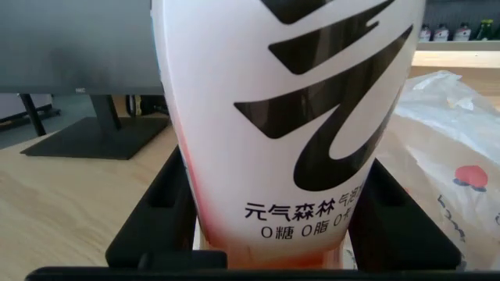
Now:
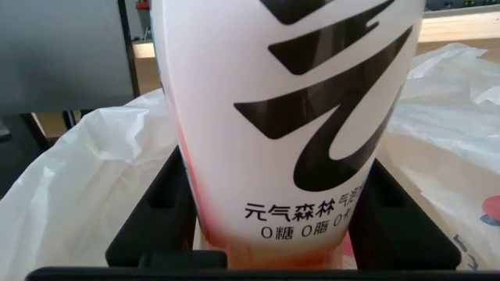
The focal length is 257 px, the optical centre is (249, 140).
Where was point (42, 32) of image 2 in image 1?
[140, 35]
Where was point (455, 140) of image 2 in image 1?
[435, 123]
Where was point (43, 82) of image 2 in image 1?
[134, 72]
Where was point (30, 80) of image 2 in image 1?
[124, 70]
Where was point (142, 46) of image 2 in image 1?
hidden
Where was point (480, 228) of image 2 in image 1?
[453, 187]
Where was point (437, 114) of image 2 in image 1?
[427, 109]
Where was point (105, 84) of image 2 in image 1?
hidden
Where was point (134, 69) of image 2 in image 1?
hidden
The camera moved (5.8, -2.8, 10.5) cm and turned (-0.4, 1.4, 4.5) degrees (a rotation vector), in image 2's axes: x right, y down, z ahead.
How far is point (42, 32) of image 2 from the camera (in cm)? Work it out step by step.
Same point in image 1: (140, 35)
Lens distortion: small
Without the rotation = (140, 35) rotated by (0.4, -1.4, -4.5) degrees = (124, 41)
Shift in x = 124 − 42 = 82 px
Pixels from centre = 124 − 249 = -125 px
Depth = (focal length × move right − pixels from centre × move ahead) / shift = (257 × 5.8 − (-125) × 10.5) / 82 = (1490.6 − (-1312.5)) / 82 = 2803.1 / 82 = 34.2 cm
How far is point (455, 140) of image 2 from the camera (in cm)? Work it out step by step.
Same point in image 1: (435, 123)
Lens distortion: small
Without the rotation = (435, 123) rotated by (0.4, -1.4, -4.5) degrees = (424, 107)
Shift in y = 107 − 140 = -33 px
Pixels from centre = 107 − 140 = -33 px
Depth = (focal length × move down − pixels from centre × move ahead) / shift = (257 × (-2.8) − (-33) × 10.5) / (-33) = (-719.6 − (-346.5)) / (-33) = -373.1 / (-33) = 11.3 cm
